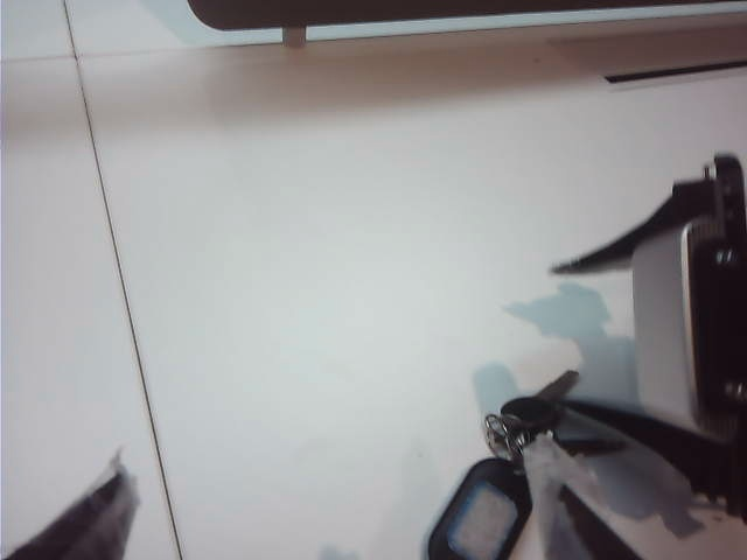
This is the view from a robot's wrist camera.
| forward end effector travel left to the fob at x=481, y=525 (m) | 0.096 |
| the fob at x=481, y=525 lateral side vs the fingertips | right |
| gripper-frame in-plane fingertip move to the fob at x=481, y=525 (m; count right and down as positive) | (0.054, 0.139) |
